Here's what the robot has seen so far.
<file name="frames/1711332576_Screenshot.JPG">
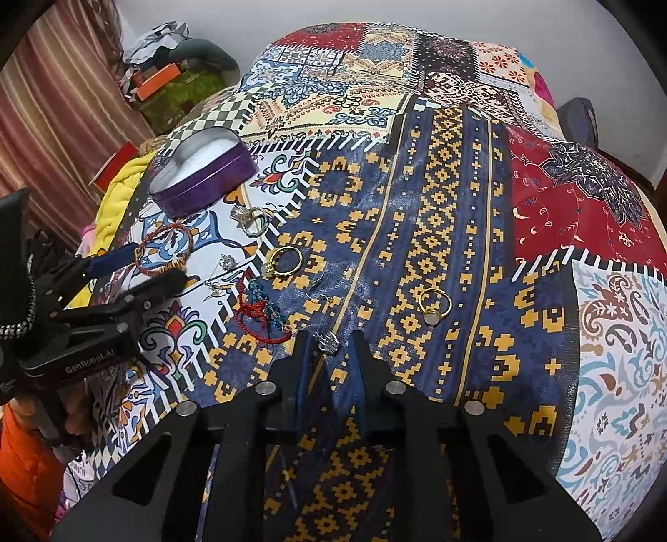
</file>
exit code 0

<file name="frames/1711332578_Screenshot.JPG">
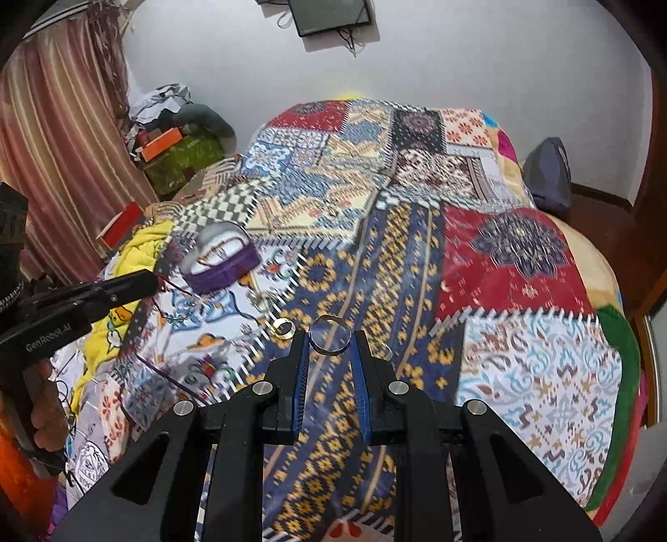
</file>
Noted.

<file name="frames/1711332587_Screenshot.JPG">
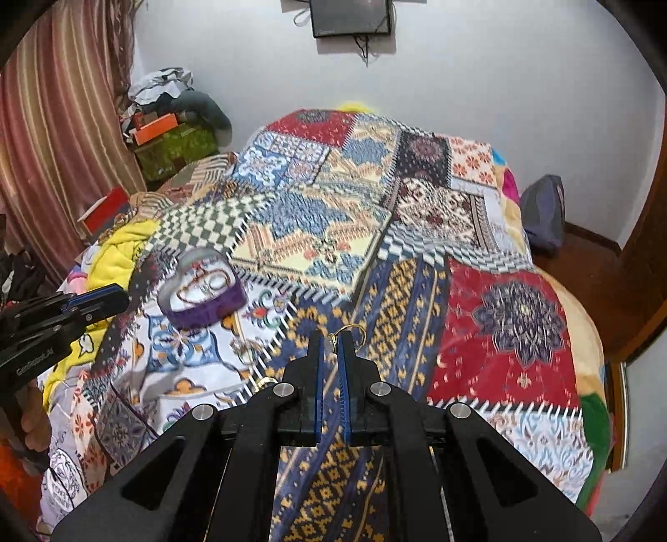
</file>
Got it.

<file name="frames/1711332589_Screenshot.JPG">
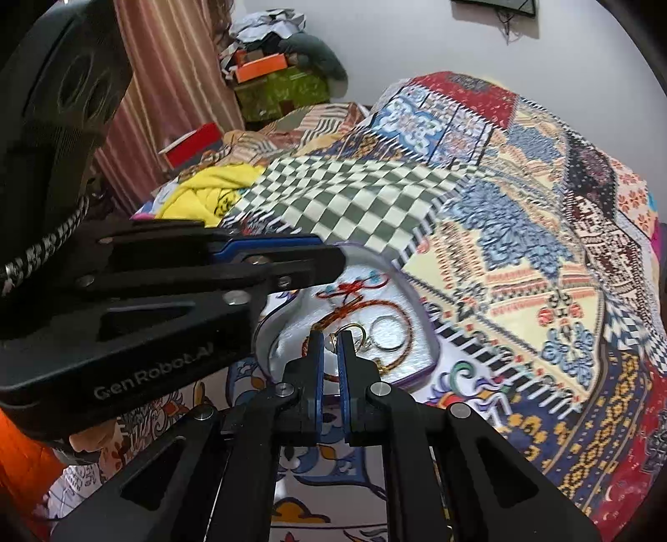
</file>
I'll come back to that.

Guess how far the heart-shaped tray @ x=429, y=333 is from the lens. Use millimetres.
127
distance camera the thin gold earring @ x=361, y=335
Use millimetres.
142
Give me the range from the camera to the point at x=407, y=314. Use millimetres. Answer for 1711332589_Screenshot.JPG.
143
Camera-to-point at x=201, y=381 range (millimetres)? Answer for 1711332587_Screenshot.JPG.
214
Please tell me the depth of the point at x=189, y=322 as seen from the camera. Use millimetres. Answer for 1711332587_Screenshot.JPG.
250
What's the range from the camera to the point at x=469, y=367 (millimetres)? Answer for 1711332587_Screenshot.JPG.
181
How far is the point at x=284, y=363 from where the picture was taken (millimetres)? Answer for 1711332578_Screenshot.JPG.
93
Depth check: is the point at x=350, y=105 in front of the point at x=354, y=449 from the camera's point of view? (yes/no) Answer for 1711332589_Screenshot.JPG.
No.
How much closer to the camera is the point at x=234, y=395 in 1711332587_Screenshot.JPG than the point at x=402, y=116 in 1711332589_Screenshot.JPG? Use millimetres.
187
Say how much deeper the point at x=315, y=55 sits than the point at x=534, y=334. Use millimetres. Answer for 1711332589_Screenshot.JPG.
956
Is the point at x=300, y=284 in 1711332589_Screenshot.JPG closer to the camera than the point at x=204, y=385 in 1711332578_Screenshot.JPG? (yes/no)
Yes.
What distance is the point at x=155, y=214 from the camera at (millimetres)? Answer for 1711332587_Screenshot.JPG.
765
